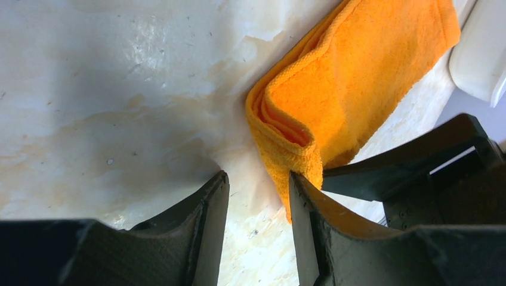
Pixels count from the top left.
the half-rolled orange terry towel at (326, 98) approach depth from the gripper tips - 6 cm
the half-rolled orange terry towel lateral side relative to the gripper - right
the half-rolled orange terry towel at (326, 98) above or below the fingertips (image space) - above
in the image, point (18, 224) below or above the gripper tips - below
